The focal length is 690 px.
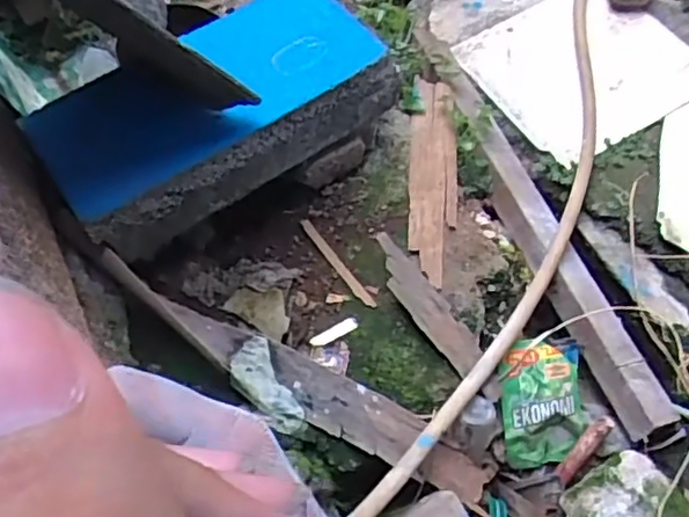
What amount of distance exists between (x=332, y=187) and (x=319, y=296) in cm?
14.9

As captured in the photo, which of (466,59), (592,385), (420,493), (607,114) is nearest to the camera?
(420,493)

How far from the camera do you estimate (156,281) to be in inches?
31.90

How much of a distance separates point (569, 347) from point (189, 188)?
0.467 metres

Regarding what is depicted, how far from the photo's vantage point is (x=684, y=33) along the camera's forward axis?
99.6 centimetres

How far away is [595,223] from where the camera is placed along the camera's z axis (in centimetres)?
87.0

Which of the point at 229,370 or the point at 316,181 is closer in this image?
the point at 229,370

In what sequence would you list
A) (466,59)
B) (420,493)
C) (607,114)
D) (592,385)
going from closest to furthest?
(420,493) → (592,385) → (607,114) → (466,59)

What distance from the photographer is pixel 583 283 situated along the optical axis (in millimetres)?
830

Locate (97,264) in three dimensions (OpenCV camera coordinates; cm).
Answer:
(-26.5, 0.7, 75.8)

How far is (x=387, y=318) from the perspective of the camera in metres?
0.783

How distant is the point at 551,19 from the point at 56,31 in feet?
2.463

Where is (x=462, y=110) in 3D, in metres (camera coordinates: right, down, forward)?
(0.162, -0.202, 0.932)

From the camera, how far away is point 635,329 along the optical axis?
833 mm

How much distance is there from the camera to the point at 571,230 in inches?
33.13

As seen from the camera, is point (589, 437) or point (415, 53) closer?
point (589, 437)

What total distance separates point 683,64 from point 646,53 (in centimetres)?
5.5

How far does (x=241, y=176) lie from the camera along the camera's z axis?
772 millimetres

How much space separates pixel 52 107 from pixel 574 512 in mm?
724

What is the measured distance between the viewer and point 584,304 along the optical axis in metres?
0.815

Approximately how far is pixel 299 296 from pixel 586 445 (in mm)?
369

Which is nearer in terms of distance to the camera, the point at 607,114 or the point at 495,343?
the point at 495,343

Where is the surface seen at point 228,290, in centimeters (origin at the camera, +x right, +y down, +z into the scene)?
(-13.6, 3.7, 81.7)
